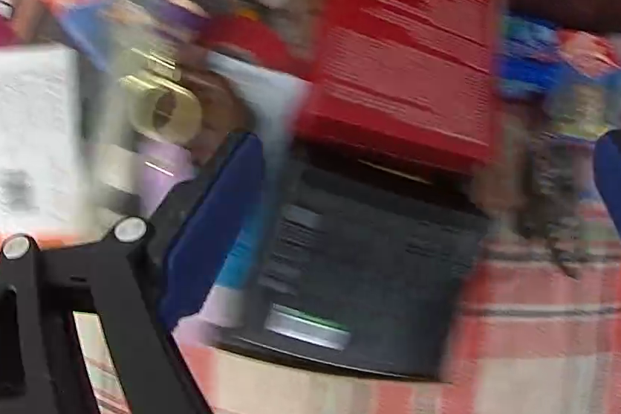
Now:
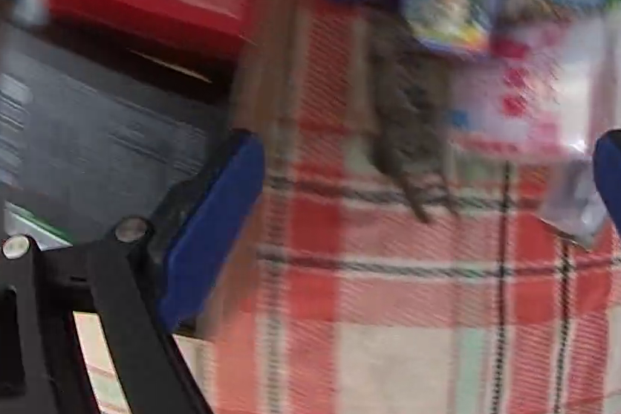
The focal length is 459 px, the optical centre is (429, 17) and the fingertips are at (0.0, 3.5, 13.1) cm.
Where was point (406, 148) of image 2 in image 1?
[555, 220]
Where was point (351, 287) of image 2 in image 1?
[492, 329]
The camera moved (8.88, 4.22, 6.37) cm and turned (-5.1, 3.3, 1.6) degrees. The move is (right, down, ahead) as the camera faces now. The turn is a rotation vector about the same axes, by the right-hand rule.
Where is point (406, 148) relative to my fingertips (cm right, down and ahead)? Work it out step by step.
Same point in image 1: (555, 220)
Lens distortion: too large to triangulate
Depth by eye ≈ 29.1 cm
Right of the camera ≈ -1.5 cm
Down from the camera ≈ 8.6 cm
From the fingertips = (right, down, depth) - fingertips = (-1.5, 8.6, 29.1) - (0.0, 3.5, 13.1) = (-1.5, 5.1, 16.0) cm
Would closing now pinch that exact spot? no
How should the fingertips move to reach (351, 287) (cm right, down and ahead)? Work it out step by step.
Same point in image 1: (492, 329)
Lens distortion: too large to triangulate
Depth by eye ≈ 25.4 cm
Right of the camera ≈ -5.0 cm
Down from the camera ≈ 17.3 cm
From the fingertips = (right, down, depth) - fingertips = (-5.0, 17.3, 25.4) - (0.0, 3.5, 13.1) = (-5.0, 13.8, 12.3) cm
Would closing now pinch that exact spot? no
